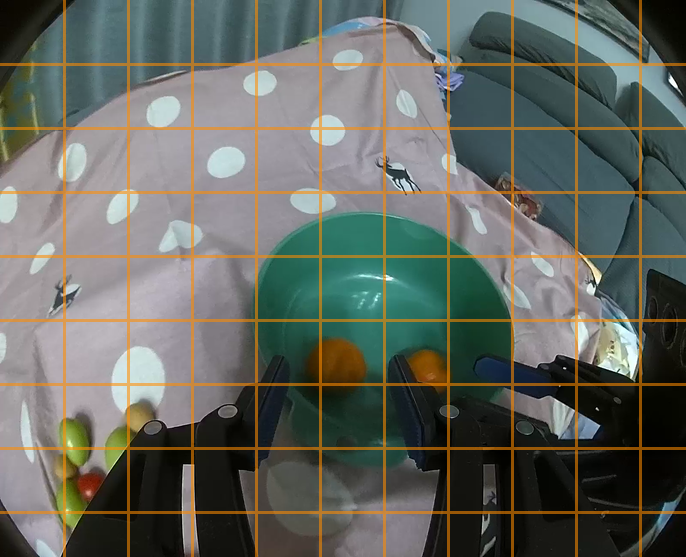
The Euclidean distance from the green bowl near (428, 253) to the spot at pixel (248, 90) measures 46.4 cm.
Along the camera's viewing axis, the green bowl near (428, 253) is 25.6 cm out.
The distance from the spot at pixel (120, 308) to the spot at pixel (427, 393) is 28.6 cm.
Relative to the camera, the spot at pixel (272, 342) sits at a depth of 18.8 cm.
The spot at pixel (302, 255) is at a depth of 23.1 cm.
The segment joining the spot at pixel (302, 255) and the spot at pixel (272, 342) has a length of 8.3 cm.
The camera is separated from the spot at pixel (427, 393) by 8.9 cm.
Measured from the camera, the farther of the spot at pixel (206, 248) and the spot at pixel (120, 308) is the spot at pixel (206, 248).
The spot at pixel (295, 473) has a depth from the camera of 14.5 cm.
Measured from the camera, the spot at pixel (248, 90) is 38.3 cm away.
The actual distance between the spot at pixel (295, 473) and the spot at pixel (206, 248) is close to 24.0 cm.
